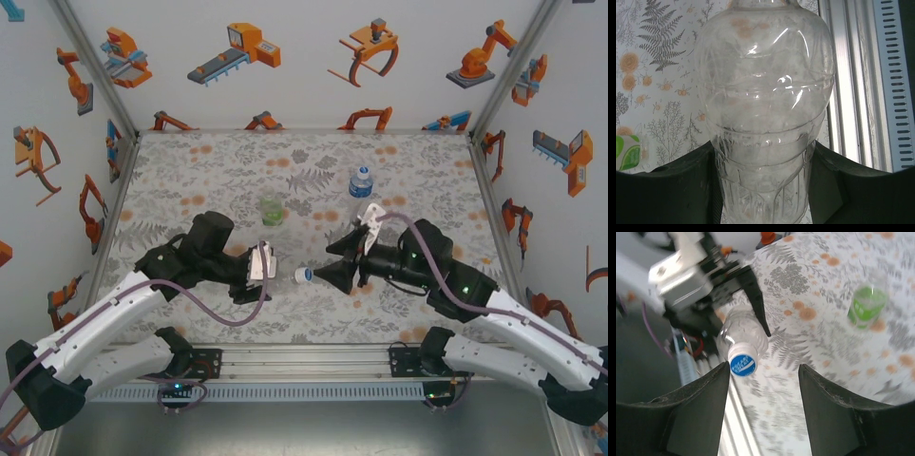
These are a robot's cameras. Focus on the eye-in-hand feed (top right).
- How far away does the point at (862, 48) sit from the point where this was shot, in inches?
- ~12.2 in
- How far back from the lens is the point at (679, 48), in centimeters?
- ~34.9 cm
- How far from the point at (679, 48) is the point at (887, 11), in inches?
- ~14.9 in
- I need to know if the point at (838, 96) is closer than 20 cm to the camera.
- No
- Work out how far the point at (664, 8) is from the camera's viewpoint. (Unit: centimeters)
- ~36.1 cm
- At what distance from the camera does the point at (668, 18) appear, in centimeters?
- ~35.8 cm
